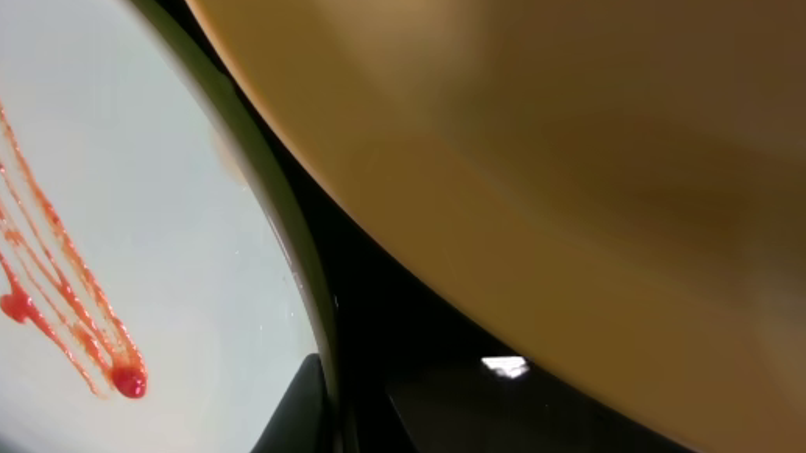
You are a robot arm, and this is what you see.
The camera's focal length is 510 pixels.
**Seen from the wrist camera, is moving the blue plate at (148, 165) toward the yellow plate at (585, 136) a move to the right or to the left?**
Right.

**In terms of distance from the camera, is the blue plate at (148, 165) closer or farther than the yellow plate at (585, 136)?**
Farther.

